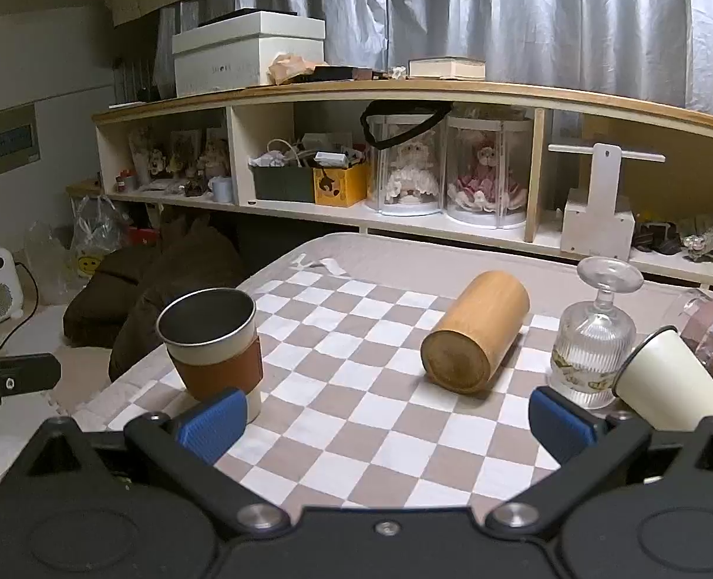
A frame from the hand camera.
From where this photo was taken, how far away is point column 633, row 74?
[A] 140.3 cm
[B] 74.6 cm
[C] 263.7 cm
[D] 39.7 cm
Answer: B
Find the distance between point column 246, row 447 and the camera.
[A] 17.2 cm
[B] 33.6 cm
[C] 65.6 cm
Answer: B
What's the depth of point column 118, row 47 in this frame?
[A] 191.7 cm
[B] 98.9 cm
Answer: A
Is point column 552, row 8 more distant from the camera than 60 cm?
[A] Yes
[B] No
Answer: A
